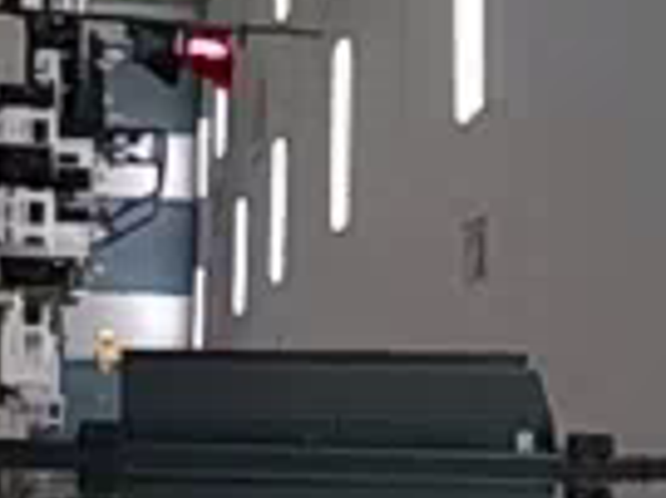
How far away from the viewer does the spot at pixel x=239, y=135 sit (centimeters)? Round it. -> It's roughly 819 centimeters from the lens.
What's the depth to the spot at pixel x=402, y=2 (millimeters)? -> Approximately 6032 millimeters.
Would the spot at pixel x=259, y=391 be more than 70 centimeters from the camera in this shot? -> Yes
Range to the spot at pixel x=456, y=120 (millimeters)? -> About 5105 millimeters from the camera.
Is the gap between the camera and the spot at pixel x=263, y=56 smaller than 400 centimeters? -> No
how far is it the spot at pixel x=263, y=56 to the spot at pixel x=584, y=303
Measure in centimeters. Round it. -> Roughly 469 centimeters.
